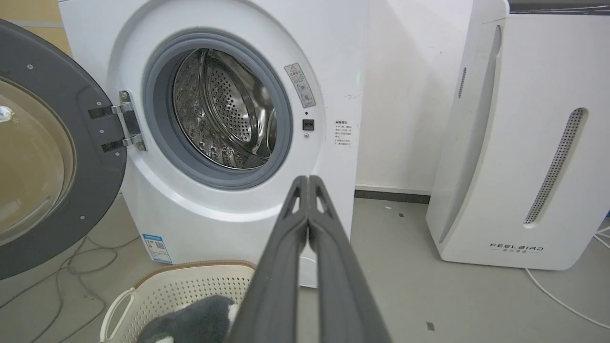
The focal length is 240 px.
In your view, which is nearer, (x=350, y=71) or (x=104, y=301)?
(x=350, y=71)

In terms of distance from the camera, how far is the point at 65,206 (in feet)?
1.48

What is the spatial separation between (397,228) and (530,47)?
2.153 ft

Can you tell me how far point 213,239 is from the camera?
623mm

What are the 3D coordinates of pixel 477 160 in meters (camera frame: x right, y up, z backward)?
(0.445, 0.025, -0.592)

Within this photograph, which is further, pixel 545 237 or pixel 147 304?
pixel 545 237

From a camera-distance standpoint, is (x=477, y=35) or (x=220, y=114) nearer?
(x=477, y=35)

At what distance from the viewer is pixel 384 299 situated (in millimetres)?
632

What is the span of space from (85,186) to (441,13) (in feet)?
3.49

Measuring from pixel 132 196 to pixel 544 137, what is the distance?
1.01 m

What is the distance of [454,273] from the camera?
2.299 feet

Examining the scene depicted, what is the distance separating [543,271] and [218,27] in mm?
1079

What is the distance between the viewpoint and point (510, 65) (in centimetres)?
46.0

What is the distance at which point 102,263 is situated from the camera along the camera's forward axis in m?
0.76

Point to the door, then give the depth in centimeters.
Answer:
(42, 157), 37.4 centimeters

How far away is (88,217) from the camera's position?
49.6 centimetres

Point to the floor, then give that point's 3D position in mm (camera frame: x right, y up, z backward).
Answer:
[94,268], at (-693, -326, -743)

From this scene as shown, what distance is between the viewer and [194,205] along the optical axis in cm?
59.7

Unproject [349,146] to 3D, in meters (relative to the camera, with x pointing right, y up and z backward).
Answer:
(0.083, 0.044, -0.437)
